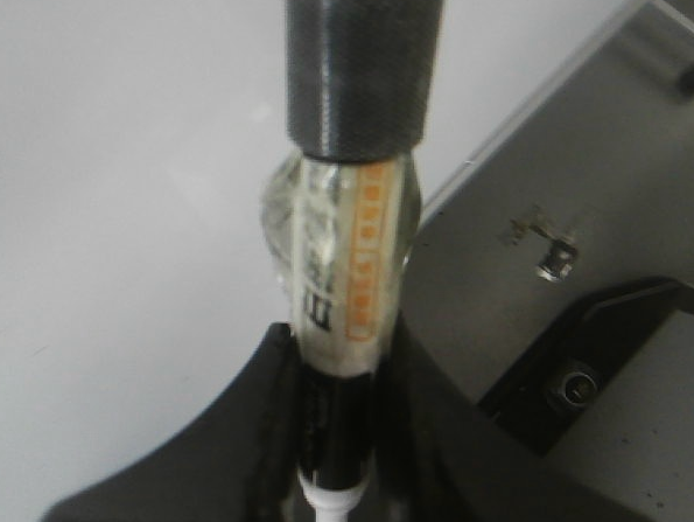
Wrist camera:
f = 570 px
How far away does the point at (292, 74) sit from the point where this was shot, in centimeters? -> 7.6
Of the two, the orange label strip at (371, 245) and the white collar at (333, 501), which is closest to the camera? -> orange label strip
Compute the norm of the vector from the marker at (348, 251) to the white collar at (333, 501). Measure in centimeters. -> 5.3
